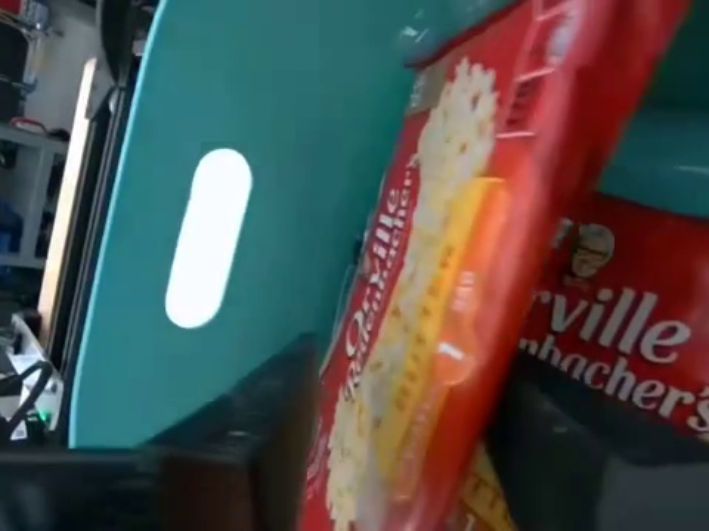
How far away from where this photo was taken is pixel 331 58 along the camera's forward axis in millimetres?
144

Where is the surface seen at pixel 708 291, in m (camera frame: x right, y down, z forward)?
(0.075, 0.005, 0.102)

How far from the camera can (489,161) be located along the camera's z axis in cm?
8.5

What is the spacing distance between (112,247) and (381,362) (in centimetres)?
8.5

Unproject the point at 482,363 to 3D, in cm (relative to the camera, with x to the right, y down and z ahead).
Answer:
(2.1, 1.6, 7.7)

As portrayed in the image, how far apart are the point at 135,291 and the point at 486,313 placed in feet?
0.360

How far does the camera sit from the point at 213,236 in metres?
0.153

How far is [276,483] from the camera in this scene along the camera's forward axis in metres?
0.068

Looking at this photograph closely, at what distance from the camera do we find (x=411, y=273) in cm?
10.8

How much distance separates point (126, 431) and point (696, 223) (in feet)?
0.544

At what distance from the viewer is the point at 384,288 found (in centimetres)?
12.5

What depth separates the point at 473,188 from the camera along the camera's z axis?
0.088m

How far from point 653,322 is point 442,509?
0.063 metres

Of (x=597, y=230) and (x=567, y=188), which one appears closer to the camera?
(x=567, y=188)

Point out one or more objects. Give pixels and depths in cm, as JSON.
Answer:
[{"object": "red popcorn bag", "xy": [461, 280], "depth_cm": 8.1}]

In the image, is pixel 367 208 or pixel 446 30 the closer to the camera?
pixel 446 30

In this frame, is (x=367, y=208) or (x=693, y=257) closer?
(x=693, y=257)

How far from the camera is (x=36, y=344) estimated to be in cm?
48.9
